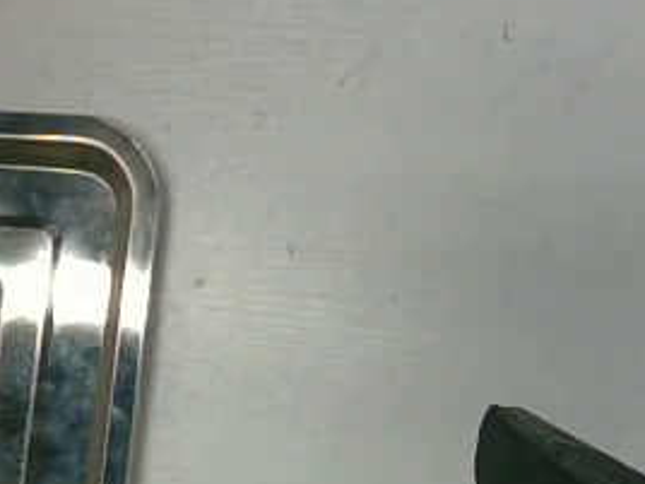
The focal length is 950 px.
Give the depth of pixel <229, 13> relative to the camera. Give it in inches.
About 15.2 in from the camera.
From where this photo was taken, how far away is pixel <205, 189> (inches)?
Depth: 14.6 in.
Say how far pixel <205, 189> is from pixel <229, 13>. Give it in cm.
7.3 cm
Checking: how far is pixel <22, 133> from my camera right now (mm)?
Approximately 370 mm.
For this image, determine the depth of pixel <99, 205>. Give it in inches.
14.6 in.
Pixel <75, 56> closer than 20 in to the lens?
yes
